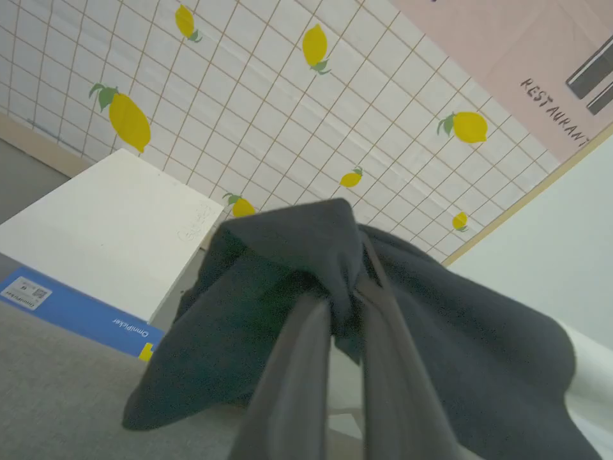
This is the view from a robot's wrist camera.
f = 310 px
What's the depth to point (159, 305)? (in metres)
=> 0.466 m
Guess how far point (497, 23) is from the lens. (in metres)
=> 0.425 m
Depth-wise, point (91, 383) or point (254, 103): which comes first?
=> point (91, 383)
What's the camera depth reading for point (95, 182)? (in metres)
=> 0.546 m
